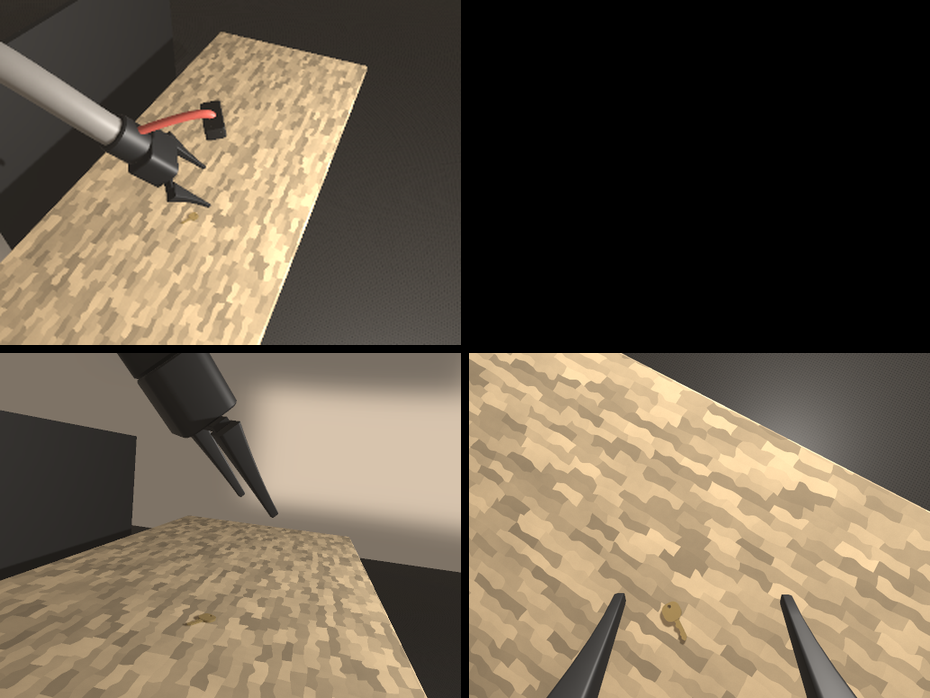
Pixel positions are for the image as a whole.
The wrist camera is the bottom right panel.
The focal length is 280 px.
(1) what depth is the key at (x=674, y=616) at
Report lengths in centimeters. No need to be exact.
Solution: 30 cm
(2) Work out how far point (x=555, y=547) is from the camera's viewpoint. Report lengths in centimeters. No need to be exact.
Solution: 33 cm
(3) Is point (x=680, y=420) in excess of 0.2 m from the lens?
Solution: yes
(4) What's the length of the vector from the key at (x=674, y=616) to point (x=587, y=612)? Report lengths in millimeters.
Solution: 100 mm
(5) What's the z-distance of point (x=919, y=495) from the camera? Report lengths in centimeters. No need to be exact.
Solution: 109 cm
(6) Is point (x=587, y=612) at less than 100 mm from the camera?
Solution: no
